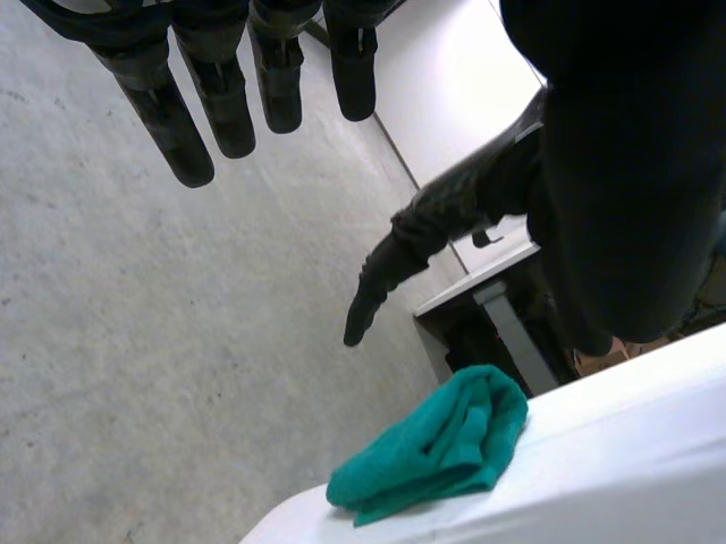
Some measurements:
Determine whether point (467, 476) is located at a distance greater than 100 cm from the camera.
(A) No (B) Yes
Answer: A
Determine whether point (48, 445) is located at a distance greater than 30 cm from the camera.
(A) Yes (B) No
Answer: A
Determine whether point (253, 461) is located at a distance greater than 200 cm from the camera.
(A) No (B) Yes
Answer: A
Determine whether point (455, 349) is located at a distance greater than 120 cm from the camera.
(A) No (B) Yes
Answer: B
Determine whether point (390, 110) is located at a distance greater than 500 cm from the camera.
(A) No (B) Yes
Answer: A
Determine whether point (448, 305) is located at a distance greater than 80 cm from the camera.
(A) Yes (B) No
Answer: A
